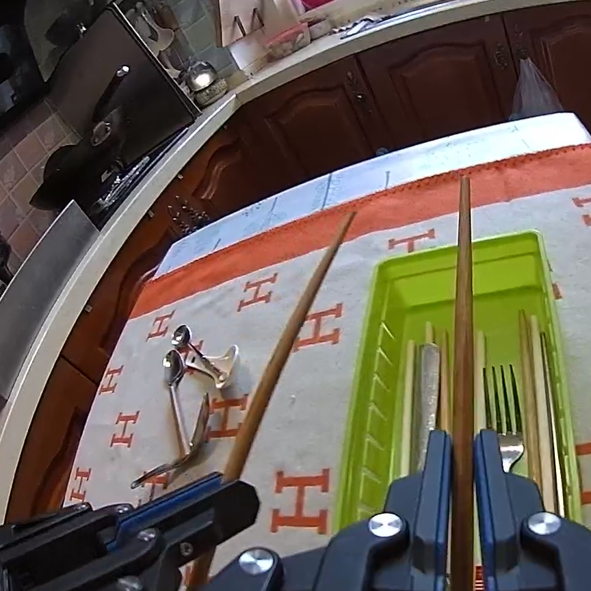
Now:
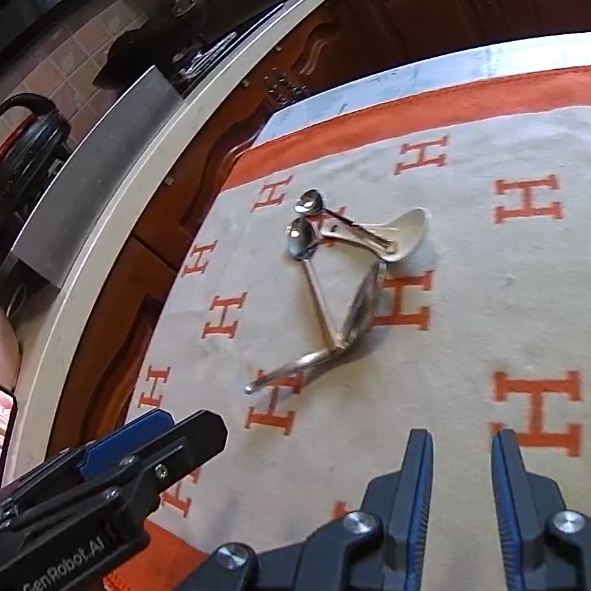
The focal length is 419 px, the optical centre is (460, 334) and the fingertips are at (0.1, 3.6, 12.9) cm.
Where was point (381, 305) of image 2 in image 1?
[213, 423]
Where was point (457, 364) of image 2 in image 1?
[255, 466]
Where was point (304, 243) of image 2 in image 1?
[173, 372]
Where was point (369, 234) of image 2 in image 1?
[211, 365]
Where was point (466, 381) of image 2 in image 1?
[260, 479]
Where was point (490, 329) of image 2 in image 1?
[278, 439]
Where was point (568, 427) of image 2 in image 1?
[319, 511]
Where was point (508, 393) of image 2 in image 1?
[283, 487]
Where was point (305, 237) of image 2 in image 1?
[174, 367]
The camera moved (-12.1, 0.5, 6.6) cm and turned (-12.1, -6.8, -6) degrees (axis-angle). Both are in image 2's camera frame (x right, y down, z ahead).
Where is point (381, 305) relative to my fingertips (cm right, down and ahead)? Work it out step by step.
Same point in image 1: (213, 423)
Lens distortion: too large to triangulate
Depth by eye ≈ 26.8 cm
Right of the camera = (x - centre x) * depth / focal length = (381 - 460) * 26.8 / 419 = -5.1 cm
Down from the camera = (y - centre y) * depth / focal length = (305 - 334) * 26.8 / 419 = -1.9 cm
From the fingertips = (right, down, depth) - fingertips = (-5.1, -1.9, 26.8) - (0.1, 3.6, 12.9) = (-5.2, -5.5, 13.9) cm
Would closing now pinch that exact spot? no
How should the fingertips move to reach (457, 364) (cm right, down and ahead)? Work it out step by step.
Same point in image 1: (255, 466)
Lens distortion: too large to triangulate
Depth by eye ≈ 23.2 cm
Right of the camera = (x - centre x) * depth / focal length = (457 - 460) * 23.2 / 419 = -0.2 cm
Down from the camera = (y - centre y) * depth / focal length = (364 - 334) * 23.2 / 419 = 1.7 cm
From the fingertips = (right, down, depth) - fingertips = (-0.2, 1.7, 23.2) - (0.1, 3.6, 12.9) = (-0.3, -1.9, 10.3) cm
Would closing now pinch that exact spot? no
